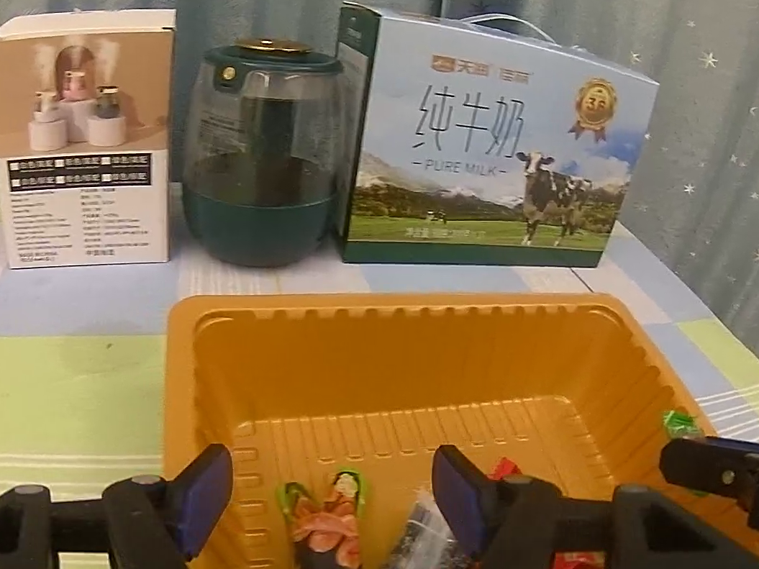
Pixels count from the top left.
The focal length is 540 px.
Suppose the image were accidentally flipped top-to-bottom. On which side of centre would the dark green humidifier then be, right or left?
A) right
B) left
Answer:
B) left
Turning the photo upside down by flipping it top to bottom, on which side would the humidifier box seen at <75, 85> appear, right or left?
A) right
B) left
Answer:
B) left
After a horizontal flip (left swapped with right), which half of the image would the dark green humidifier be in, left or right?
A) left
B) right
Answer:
B) right
